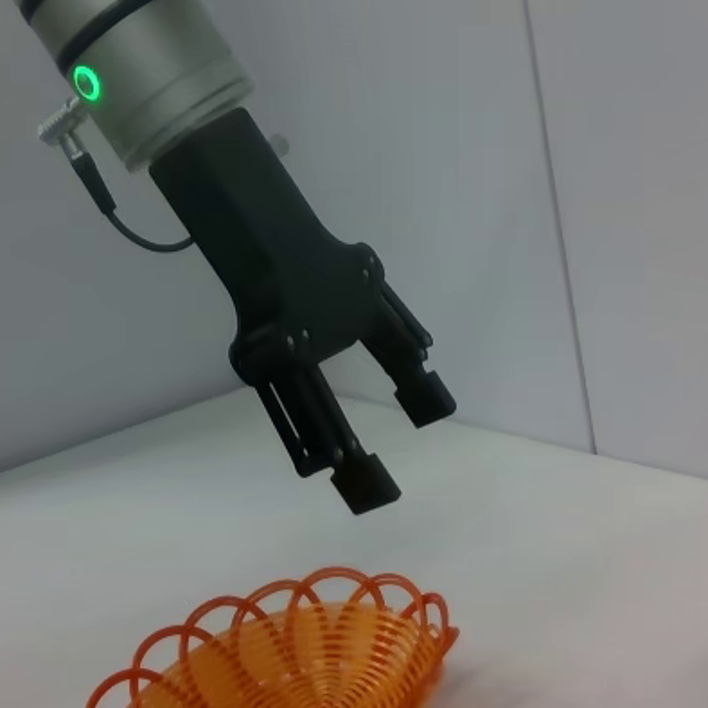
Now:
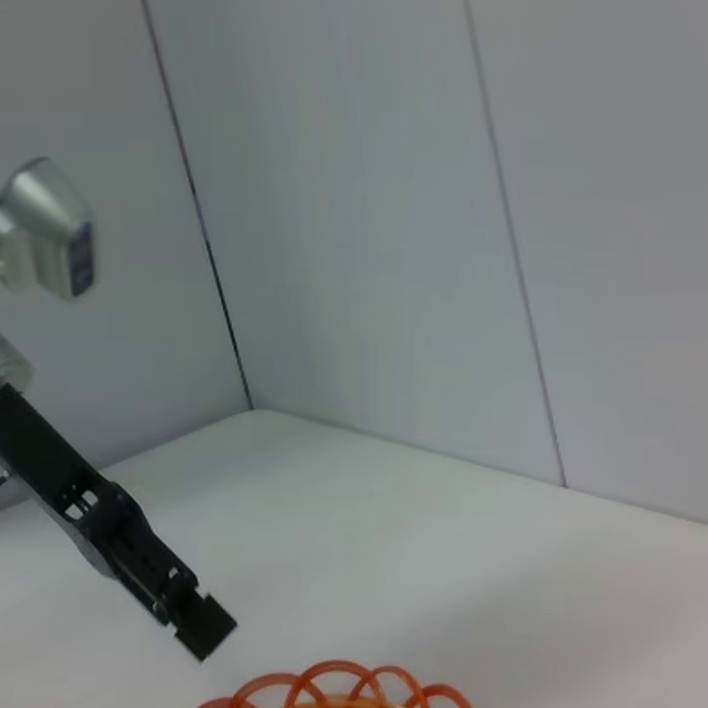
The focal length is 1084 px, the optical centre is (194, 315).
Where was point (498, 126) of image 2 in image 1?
[546, 77]
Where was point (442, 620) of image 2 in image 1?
[477, 573]
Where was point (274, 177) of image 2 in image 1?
[300, 141]
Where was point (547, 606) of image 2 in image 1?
[586, 560]
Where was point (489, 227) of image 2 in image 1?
[530, 183]
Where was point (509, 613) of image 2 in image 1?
[547, 566]
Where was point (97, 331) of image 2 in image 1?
[111, 296]
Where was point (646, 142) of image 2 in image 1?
[705, 87]
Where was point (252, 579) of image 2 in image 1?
[274, 535]
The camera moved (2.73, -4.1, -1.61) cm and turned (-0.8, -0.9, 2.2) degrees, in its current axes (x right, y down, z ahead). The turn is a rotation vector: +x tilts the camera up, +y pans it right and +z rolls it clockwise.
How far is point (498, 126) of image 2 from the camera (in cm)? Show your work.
Same point in image 1: (546, 77)
Lens distortion: small
Corrected for the turn = (546, 77) rotated by (0.8, 0.9, -2.2) degrees = (556, 46)
Parallax in y = 46 - 126 = -80 px
Pixels from centre = 46 - 315 = -269 px
Depth = (focal length * move down - pixels from centre * move ahead) / parallax = (1084 * (-4.1) - (-269) * (-1.61)) / (-80) = (-4444.4 - 433.09) / (-80) = -4877.49 / (-80) = 61.0 cm
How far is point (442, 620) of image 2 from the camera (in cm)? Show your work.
Same point in image 1: (477, 573)
Lens distortion: small
Corrected for the turn = (477, 573) rotated by (0.8, 0.9, -2.2) degrees = (504, 547)
Parallax in y = 547 - 620 = -73 px
Pixels from centre = 547 - 315 = 232 px
Depth = (focal length * move down - pixels from centre * move ahead) / parallax = (1084 * (-4.1) - 232 * (-1.61)) / (-73) = (-4444.4 - (-373.52)) / (-73) = -4070.88 / (-73) = 55.8 cm
